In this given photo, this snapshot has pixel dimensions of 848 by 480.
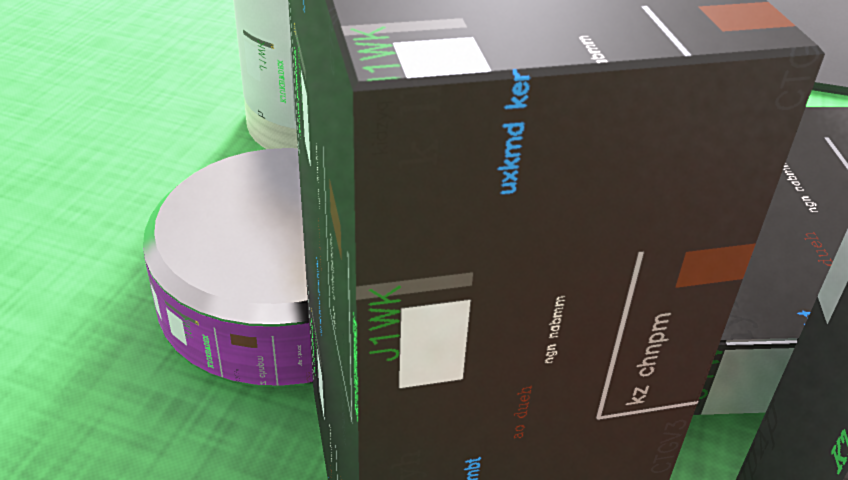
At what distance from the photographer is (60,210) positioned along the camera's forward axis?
0.333 m

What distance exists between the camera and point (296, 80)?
0.627 ft

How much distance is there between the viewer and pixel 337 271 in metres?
0.145

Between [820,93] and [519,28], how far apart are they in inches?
14.04

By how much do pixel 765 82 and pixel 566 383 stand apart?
0.187 feet

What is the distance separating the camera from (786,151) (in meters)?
0.122

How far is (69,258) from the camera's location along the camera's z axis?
31.3 cm

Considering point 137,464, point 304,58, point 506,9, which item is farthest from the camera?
point 137,464

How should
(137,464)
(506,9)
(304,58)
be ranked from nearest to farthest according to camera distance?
(506,9)
(304,58)
(137,464)

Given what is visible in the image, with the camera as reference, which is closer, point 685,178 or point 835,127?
point 685,178

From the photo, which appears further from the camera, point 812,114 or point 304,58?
point 812,114

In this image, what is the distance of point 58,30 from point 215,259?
0.239m

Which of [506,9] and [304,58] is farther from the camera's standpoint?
[304,58]

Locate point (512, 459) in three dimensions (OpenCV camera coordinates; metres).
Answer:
(0.015, 0.038, 0.155)

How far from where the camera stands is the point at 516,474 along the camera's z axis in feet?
0.519

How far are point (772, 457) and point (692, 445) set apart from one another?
1.68 inches

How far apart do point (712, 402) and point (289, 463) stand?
0.126 metres

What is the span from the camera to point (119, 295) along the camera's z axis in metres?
0.300

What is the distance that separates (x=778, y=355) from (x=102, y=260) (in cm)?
22.3

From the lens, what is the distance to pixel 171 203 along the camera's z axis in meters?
0.283

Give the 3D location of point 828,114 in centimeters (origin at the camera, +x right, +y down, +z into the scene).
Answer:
(15.7, -4.9, 34.5)

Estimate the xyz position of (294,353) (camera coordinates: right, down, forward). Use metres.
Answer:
(-0.038, 0.033, 0.258)

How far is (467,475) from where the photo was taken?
0.155 metres
